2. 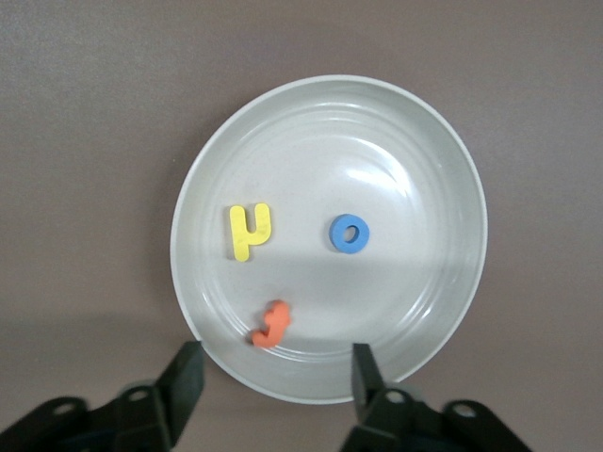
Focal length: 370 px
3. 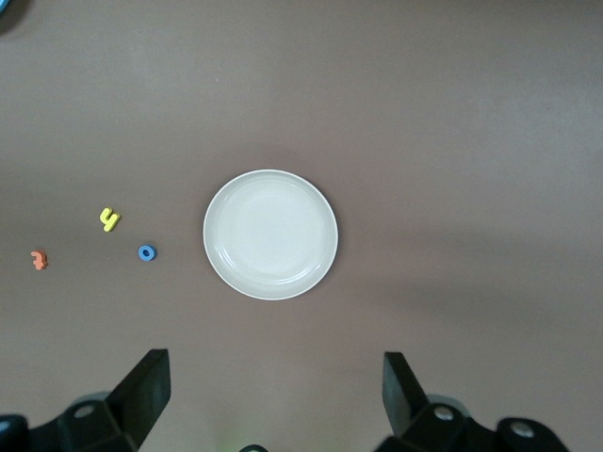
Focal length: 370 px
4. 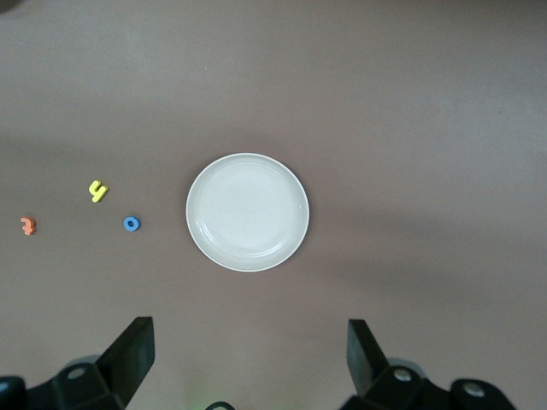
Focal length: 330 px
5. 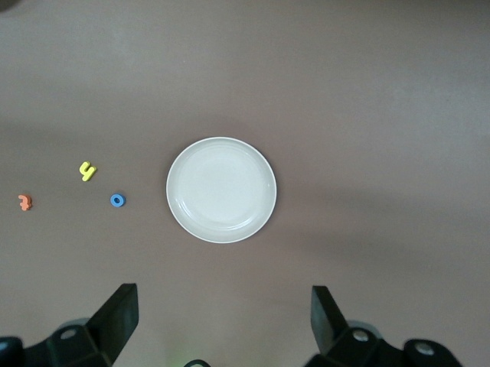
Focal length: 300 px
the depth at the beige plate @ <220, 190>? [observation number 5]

The beige plate @ <220, 190> sits about 55.4 cm away.

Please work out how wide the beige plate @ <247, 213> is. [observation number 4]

20.1 cm

